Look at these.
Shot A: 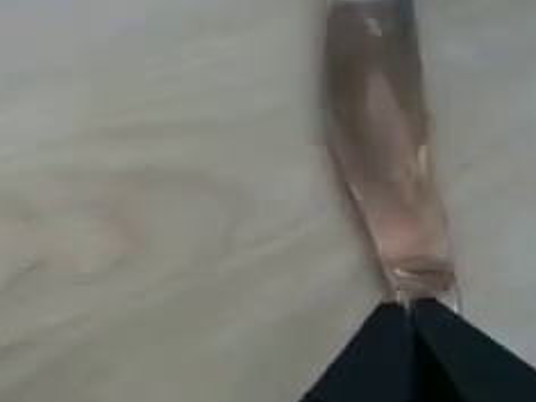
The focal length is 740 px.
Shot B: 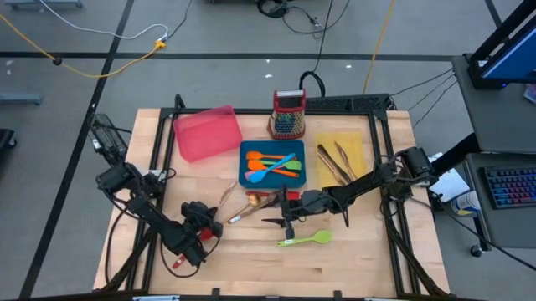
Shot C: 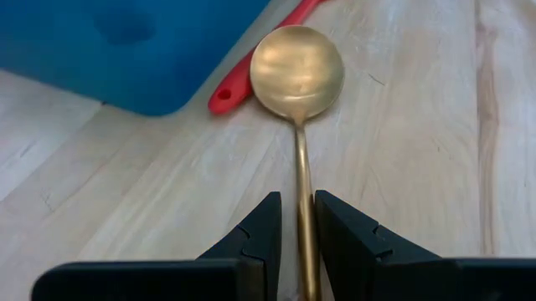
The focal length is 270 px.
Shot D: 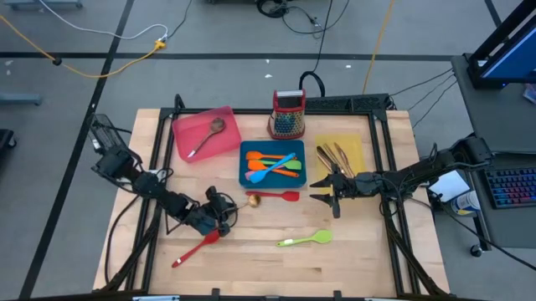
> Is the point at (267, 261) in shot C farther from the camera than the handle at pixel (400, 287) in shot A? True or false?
false
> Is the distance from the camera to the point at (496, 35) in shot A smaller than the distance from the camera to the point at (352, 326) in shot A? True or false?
false
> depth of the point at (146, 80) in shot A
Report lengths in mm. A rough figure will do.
130 mm
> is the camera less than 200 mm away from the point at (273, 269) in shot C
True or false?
true
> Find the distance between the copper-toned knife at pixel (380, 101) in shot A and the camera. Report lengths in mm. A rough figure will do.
124 mm
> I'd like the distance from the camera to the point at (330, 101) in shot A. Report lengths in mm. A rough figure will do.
125 mm
